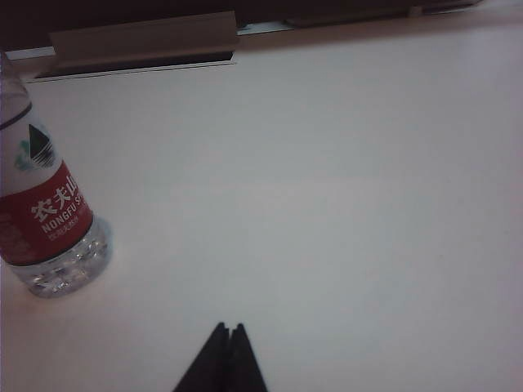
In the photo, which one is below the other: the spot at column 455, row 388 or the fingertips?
the spot at column 455, row 388
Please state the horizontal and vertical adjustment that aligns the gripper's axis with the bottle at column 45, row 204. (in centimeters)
left 13.0 cm; down 4.4 cm
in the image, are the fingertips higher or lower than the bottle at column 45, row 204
lower
